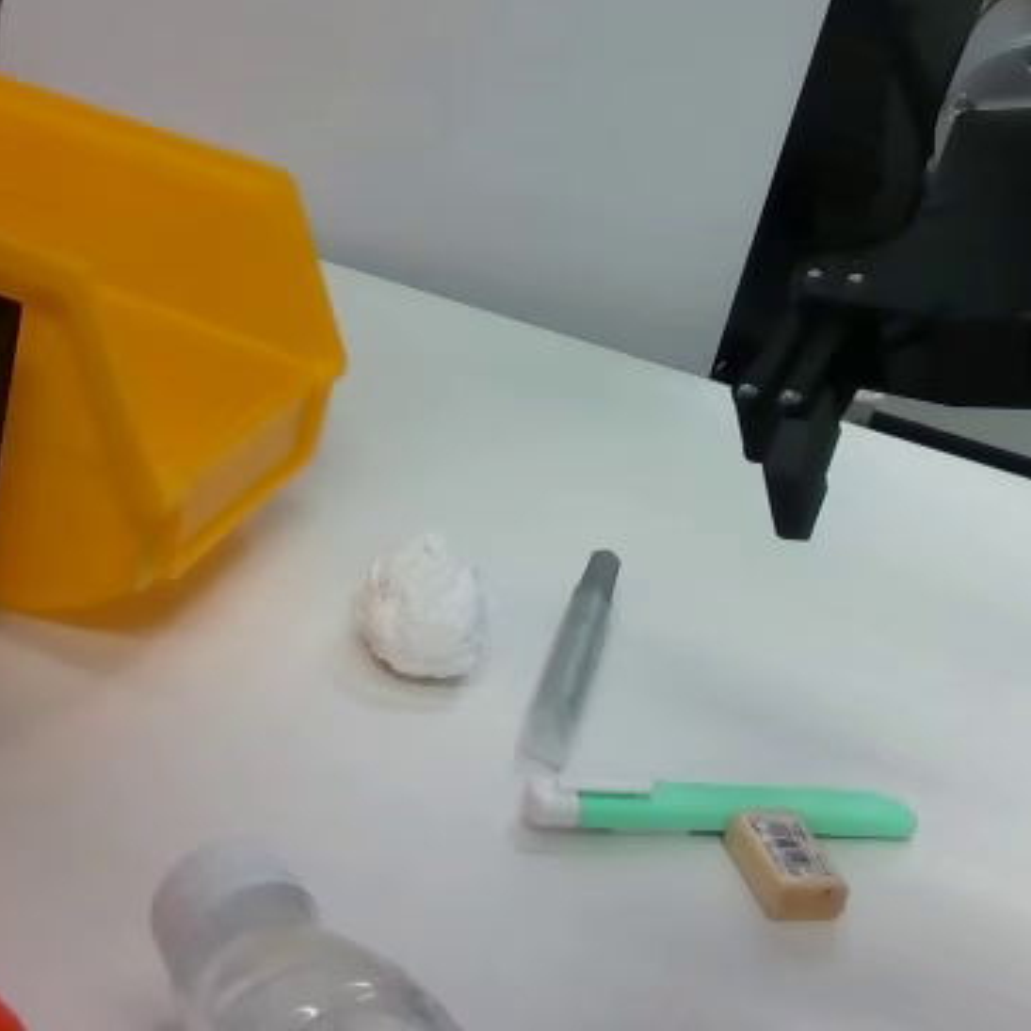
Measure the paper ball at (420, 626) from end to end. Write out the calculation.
Actual size: about 4.5 cm
Edges: (420, 538), (420, 682)
Size in pixels = 682 - 538 = 144 px
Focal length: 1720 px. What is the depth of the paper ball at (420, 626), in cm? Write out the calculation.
Depth = focal length * actual size / size in pixels = 1720 * 4.5 / 144 = 53.8 cm
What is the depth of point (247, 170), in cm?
57.9
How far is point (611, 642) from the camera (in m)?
0.58
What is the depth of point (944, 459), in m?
0.82
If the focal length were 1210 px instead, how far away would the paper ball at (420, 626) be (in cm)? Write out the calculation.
Depth = focal length * actual size / size in pixels = 1210 * 4.5 / 144 = 37.8 cm
